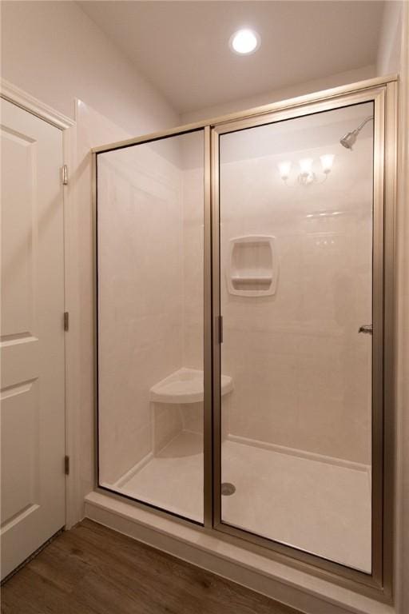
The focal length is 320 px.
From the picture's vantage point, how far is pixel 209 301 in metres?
1.55

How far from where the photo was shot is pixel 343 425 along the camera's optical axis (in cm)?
216

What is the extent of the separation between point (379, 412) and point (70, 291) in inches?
61.0

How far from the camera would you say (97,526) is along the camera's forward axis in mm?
1707

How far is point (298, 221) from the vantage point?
2174 mm

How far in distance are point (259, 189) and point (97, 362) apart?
1552 mm

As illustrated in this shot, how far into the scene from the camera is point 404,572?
110 centimetres

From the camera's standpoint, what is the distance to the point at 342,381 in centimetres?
213

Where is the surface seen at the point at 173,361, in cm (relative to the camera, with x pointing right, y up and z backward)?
(-23, -41, -238)

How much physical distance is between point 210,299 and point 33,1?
1575 mm

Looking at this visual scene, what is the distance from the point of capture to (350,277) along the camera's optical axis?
2.07 meters

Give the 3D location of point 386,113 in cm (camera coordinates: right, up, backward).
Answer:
(70, 74, -122)

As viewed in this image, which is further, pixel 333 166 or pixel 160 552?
pixel 333 166

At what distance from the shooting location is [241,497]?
1.79 metres

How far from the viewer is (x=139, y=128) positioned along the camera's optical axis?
221 cm

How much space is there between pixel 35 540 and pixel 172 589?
0.69m

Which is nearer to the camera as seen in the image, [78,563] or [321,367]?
[78,563]

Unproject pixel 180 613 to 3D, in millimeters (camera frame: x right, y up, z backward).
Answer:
(-96, -1206, -1253)

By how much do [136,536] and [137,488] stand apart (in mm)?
315

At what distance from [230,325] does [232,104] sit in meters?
1.90

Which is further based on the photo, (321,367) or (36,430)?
(321,367)
